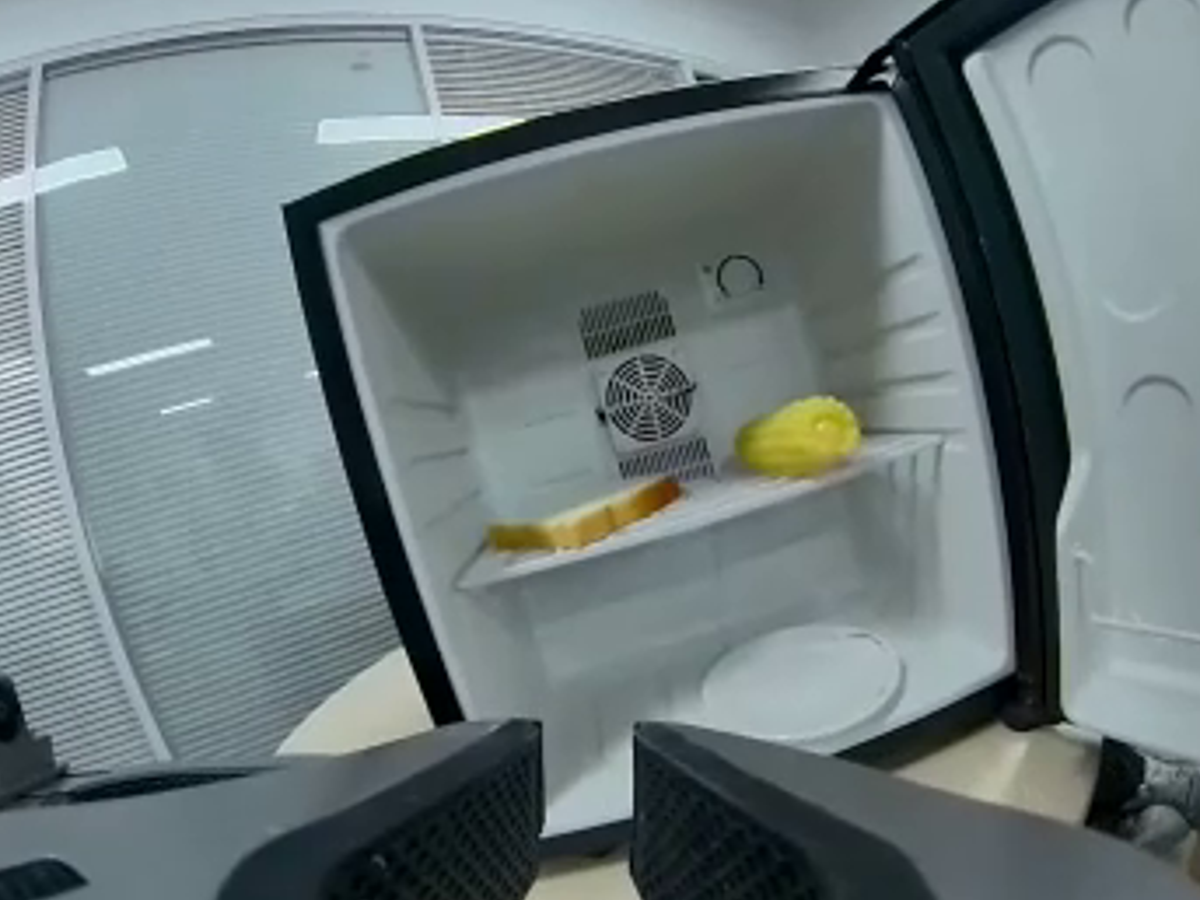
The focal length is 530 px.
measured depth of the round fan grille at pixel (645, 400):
48.9 cm
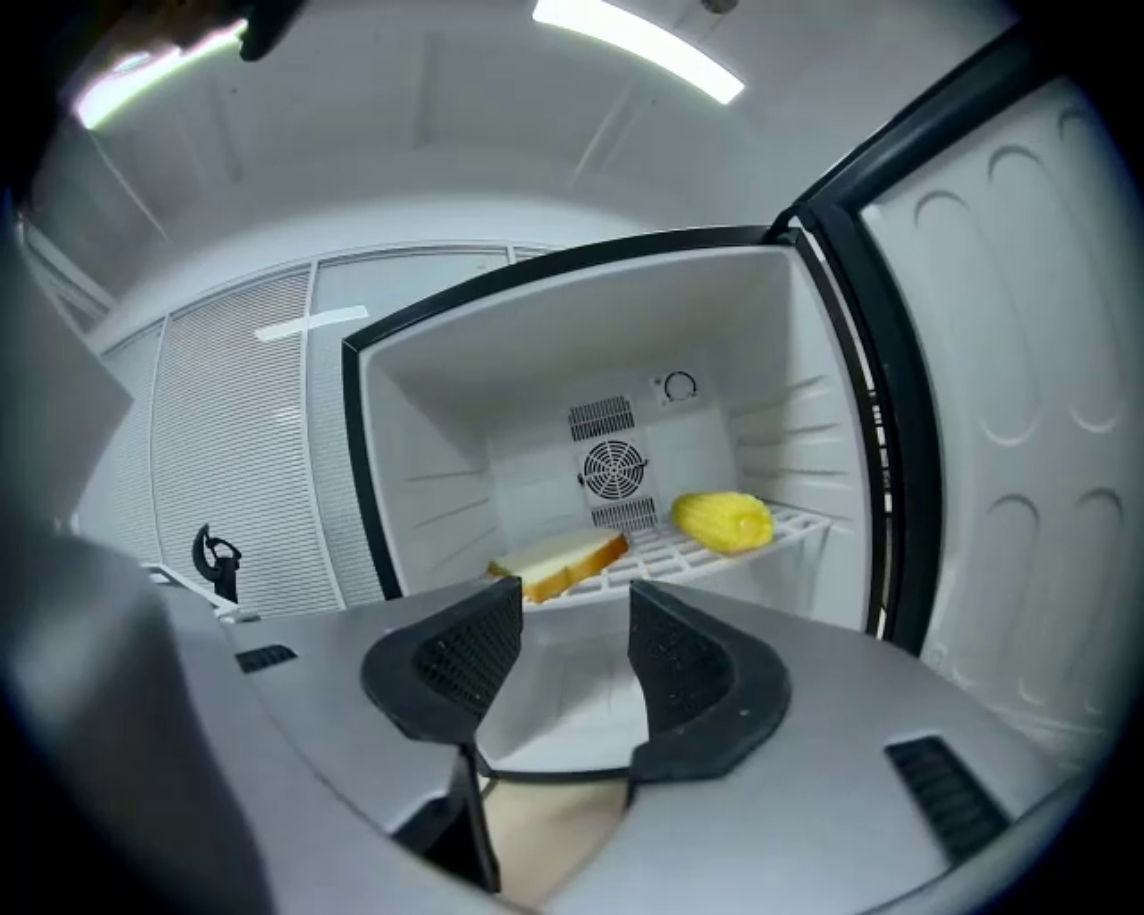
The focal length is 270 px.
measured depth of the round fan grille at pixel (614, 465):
36.1 cm
